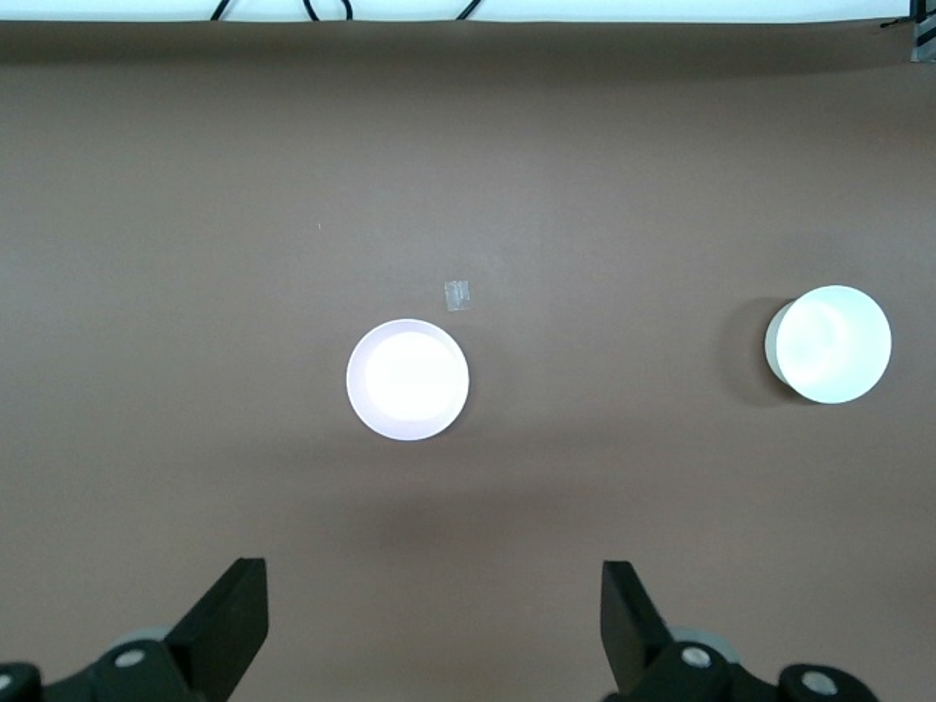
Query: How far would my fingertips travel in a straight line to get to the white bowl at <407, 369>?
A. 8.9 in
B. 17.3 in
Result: B
